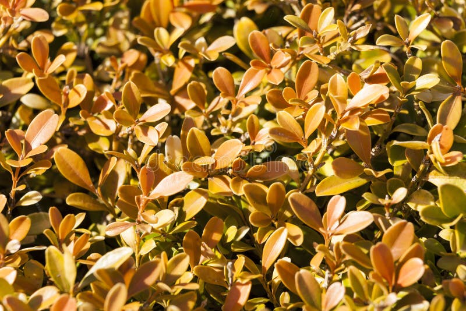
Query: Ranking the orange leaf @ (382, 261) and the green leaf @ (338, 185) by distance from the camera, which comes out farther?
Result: The green leaf
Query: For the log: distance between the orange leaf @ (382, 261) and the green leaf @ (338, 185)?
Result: Around 48 millimetres
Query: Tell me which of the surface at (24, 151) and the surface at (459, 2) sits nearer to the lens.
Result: The surface at (24, 151)
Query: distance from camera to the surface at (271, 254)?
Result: Around 282 millimetres
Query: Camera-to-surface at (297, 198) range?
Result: Around 276 millimetres
